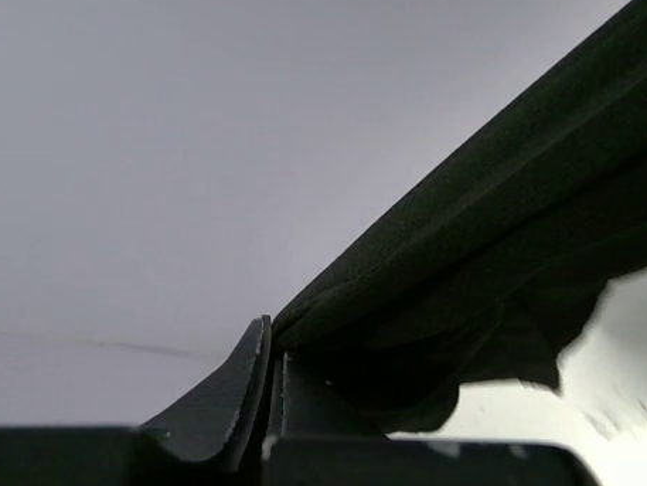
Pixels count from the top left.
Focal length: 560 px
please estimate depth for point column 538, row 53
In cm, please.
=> approx. 47.9 cm
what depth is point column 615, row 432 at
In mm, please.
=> approx. 448 mm
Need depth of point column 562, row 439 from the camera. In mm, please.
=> approx. 473 mm
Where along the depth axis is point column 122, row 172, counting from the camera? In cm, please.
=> approx. 41.6 cm
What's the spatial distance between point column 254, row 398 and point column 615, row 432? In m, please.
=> approx. 0.453 m
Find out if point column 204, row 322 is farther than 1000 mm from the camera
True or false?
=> false
